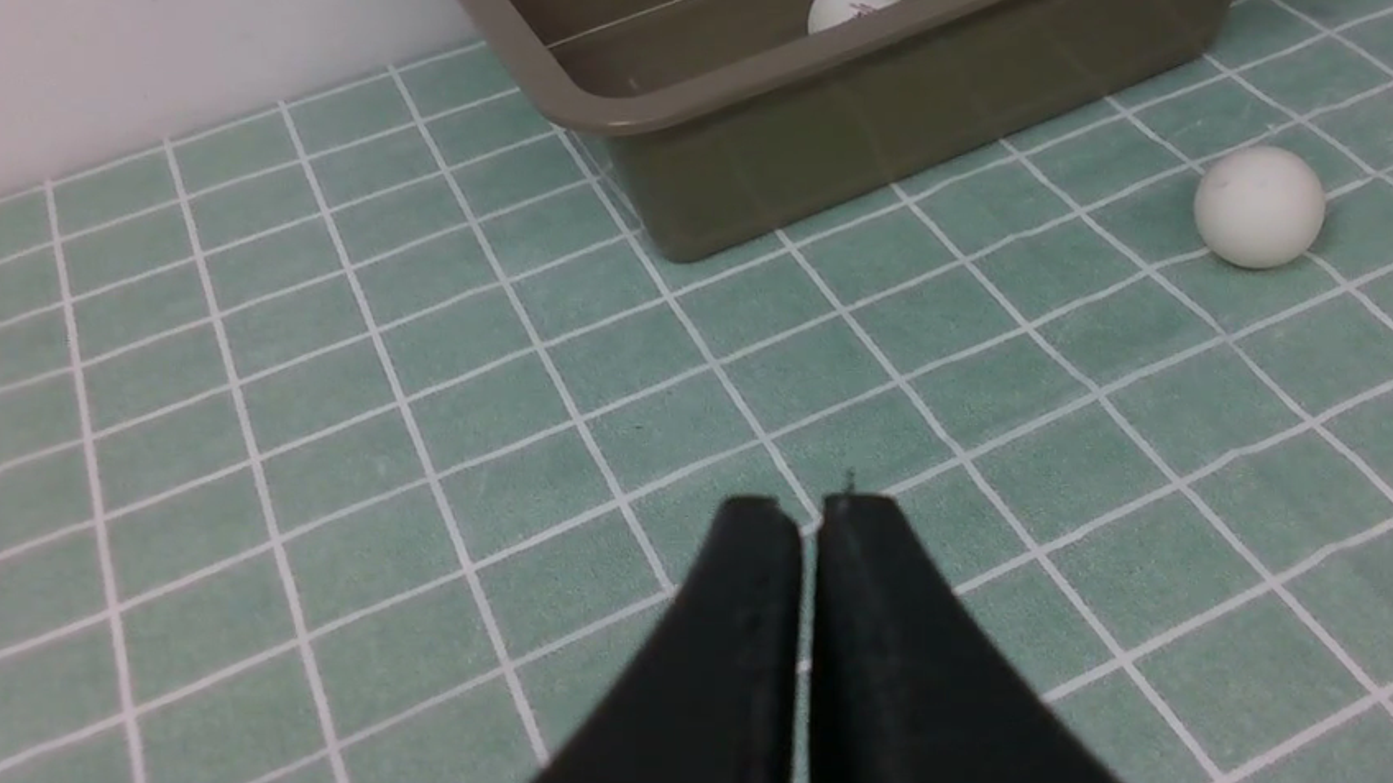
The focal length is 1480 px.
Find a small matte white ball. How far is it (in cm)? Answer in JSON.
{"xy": [1260, 202], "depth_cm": 47.5}
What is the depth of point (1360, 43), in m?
0.59
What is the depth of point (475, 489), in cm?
46.1
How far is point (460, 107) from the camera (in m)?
0.63
